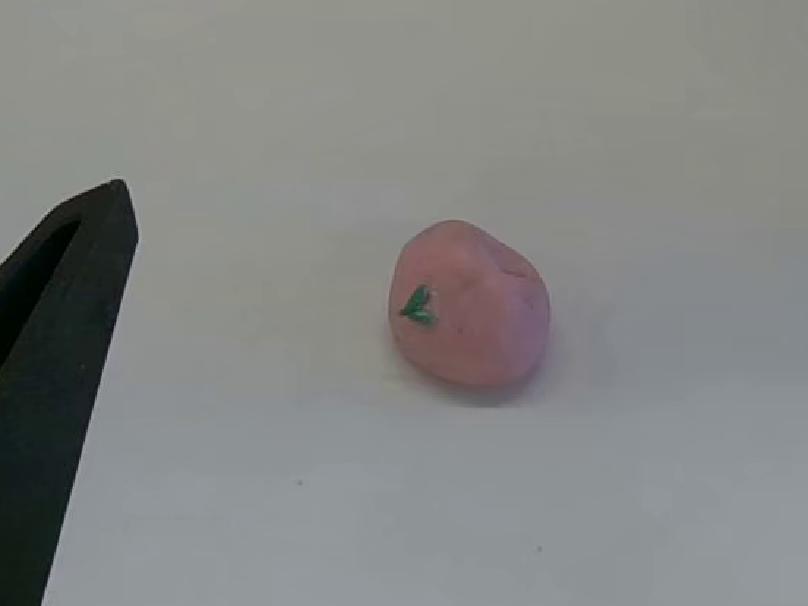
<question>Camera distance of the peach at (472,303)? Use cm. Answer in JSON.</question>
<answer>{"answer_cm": 31}</answer>
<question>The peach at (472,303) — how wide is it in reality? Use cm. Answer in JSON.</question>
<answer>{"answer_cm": 6}</answer>
